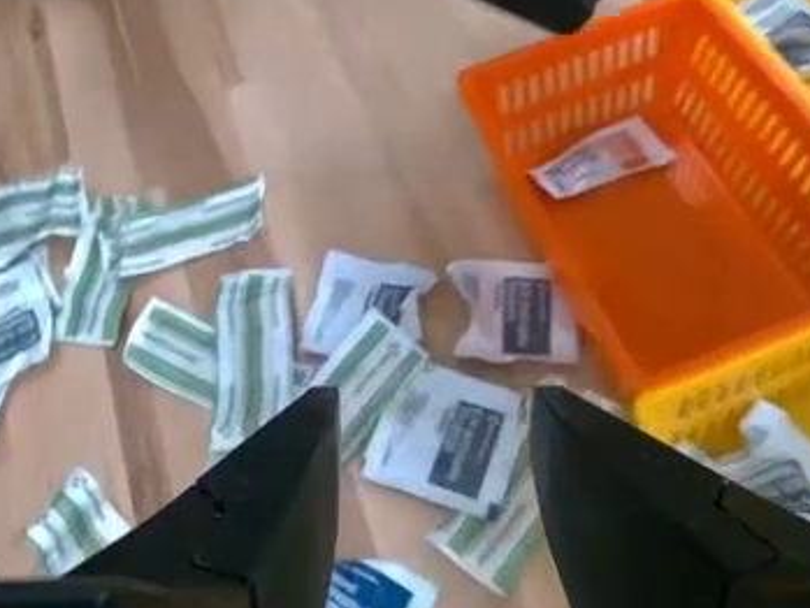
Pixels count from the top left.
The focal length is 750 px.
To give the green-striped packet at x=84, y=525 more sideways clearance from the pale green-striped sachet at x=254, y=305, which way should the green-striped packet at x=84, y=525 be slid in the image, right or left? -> left
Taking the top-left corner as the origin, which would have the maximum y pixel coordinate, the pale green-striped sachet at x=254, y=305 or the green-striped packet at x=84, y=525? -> the green-striped packet
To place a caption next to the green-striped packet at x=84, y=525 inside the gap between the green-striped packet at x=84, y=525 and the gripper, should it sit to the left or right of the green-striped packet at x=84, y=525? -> right
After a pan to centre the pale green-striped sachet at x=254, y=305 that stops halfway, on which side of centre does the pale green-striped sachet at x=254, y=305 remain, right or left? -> left
